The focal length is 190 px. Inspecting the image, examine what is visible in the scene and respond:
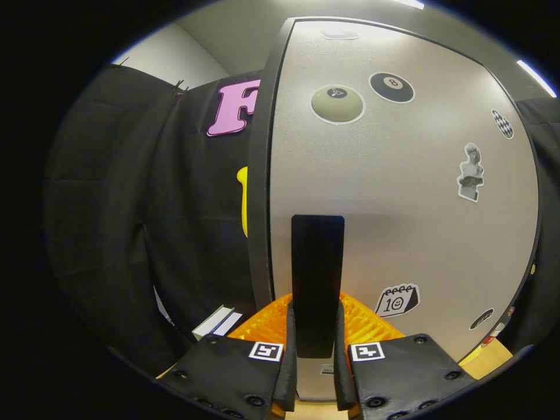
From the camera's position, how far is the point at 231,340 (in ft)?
0.211

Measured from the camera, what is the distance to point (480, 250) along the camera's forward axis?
0.331 feet

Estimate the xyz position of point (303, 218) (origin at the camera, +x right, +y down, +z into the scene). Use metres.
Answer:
(0.013, 0.005, 0.103)

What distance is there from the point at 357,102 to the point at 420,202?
4.16 inches

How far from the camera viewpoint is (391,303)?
4.85 inches

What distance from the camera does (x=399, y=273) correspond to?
0.398 ft

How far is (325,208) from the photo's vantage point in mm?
131

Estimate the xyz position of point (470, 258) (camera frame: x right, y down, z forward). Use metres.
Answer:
(0.173, 0.052, 0.104)

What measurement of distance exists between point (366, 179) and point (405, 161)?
0.122 ft

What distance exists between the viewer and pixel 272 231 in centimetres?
13.8

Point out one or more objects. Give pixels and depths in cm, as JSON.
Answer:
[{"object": "dark upright handle", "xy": [317, 274], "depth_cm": 10.1}, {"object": "calendar sticker", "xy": [398, 300], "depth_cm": 12.2}, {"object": "shoe cabinet door", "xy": [403, 192], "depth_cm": 11.9}, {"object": "bust sticker", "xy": [471, 172], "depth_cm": 10.2}, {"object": "round olive sticker", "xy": [338, 104], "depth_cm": 12.7}, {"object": "eight-ball sticker", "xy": [391, 87], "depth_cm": 11.6}]

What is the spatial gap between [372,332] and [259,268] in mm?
94

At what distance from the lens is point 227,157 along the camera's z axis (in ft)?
1.970

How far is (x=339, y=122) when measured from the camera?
127 mm

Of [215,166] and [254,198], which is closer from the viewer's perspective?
[254,198]

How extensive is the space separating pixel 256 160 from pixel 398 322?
0.207m

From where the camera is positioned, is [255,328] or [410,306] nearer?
[255,328]

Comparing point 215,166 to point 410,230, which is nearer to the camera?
point 410,230
